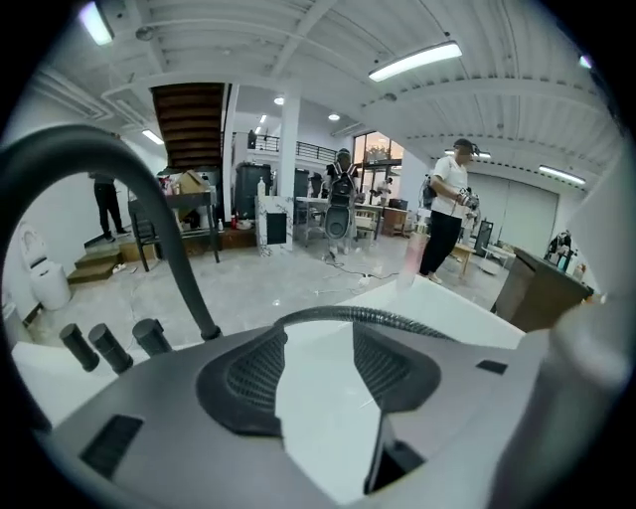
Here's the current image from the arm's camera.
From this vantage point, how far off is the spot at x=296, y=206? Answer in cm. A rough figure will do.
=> 257 cm
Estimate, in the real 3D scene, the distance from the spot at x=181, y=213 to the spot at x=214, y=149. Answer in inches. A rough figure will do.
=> 84 in
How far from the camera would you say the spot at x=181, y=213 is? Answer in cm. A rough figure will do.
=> 150 cm
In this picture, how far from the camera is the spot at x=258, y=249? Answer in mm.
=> 2043 mm
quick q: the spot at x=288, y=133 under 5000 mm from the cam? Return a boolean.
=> true
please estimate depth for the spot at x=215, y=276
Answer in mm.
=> 1376 mm
